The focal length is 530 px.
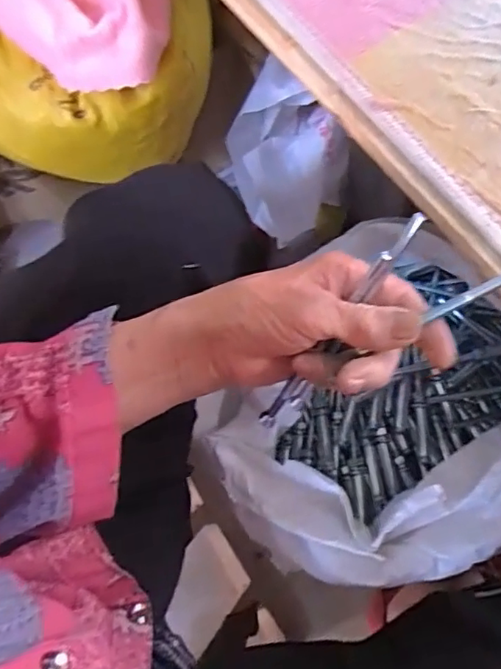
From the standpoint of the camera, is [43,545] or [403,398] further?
[403,398]

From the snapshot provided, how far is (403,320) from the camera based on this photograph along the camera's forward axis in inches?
10.60

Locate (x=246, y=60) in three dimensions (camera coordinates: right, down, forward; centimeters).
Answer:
(-0.6, -30.2, 55.0)

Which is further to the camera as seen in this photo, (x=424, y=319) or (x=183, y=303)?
(x=183, y=303)

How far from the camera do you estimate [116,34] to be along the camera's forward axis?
0.420m

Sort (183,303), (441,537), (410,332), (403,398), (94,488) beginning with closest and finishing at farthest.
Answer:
(410,332), (183,303), (94,488), (441,537), (403,398)

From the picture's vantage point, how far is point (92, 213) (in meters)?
0.381

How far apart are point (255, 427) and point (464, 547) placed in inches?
6.89

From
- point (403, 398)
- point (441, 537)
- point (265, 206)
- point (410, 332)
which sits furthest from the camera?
point (265, 206)

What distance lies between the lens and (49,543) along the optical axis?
0.380 m

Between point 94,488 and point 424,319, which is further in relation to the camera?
point 94,488

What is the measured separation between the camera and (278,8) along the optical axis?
0.347 metres

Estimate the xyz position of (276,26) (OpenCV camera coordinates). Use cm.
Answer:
(1.7, -22.0, 34.8)

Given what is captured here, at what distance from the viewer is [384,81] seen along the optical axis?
0.324 meters

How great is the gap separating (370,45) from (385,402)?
0.318 metres

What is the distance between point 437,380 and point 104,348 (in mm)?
316

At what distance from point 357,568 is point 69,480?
0.701 ft

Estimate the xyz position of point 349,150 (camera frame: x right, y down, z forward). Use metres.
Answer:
(0.125, -0.232, 0.632)

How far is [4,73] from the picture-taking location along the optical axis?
0.461m

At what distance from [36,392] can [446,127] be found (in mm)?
290

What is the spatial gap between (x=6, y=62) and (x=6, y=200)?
6.75 inches

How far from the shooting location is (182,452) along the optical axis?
445mm

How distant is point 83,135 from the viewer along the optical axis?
488 mm
